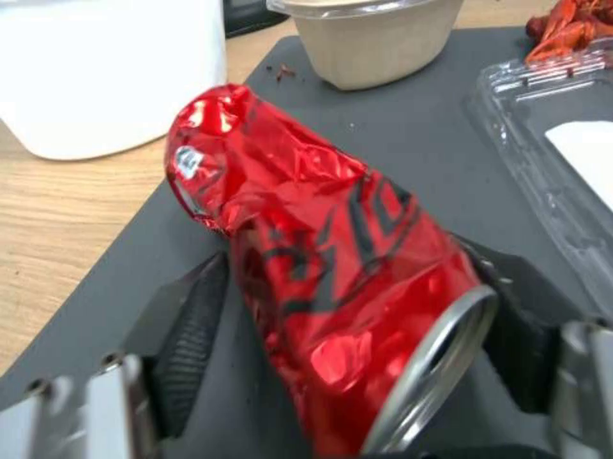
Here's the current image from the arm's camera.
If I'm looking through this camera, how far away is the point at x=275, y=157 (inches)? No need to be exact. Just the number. 5
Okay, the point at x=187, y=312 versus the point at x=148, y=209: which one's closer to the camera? point at x=187, y=312
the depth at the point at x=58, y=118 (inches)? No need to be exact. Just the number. 8
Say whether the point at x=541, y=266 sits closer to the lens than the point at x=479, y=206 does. Yes.
